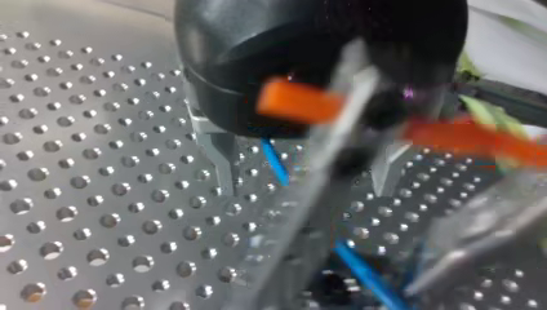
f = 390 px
**Note to self: check how much farther the spot at (253, 163) is from the camera than the spot at (123, 178). Give it in centimeters. Number only.**
3.6

**The spot at (190, 220) is less than 10 cm from camera, true? (Y/N)**
N

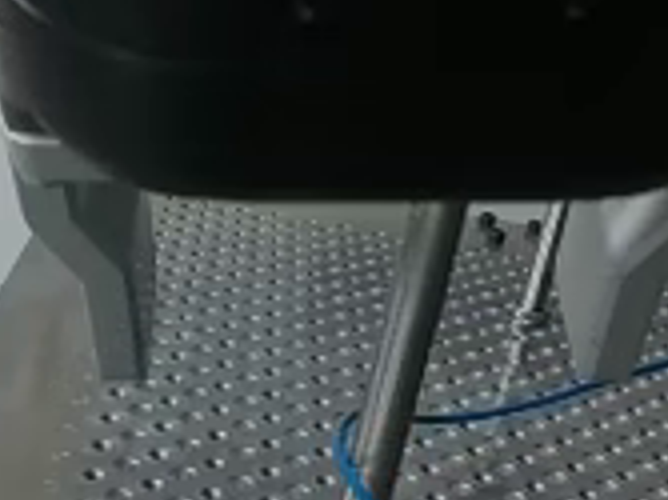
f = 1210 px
**Note to self: check how much farther the spot at (374, 290) is from the camera than the spot at (490, 474). Give it in centimeters. Number only.**
15.0

**The upright post at pixel (378, 434) is less than 10 cm from camera, true? (Y/N)**
N

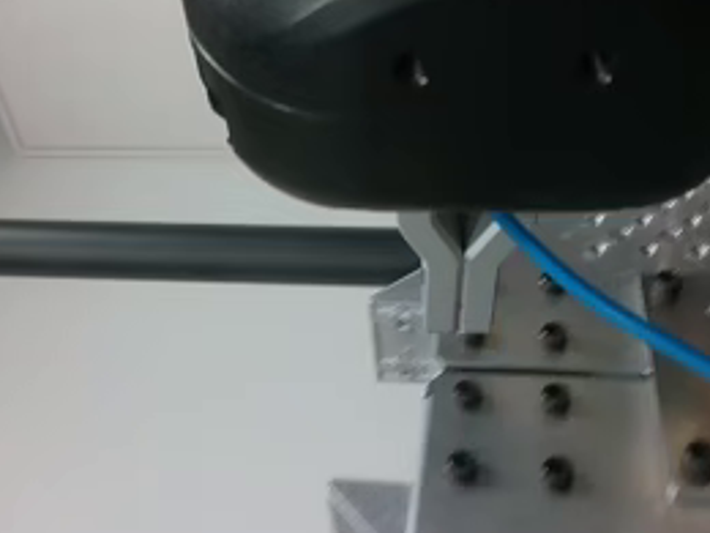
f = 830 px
**Note to self: check how much farther the spot at (299, 373) is from the camera than the spot at (75, 244). Give it in centimeters. Number only.**
81.7

**The spot at (86, 285) is less than 300 cm from camera, true? (Y/N)**
Y

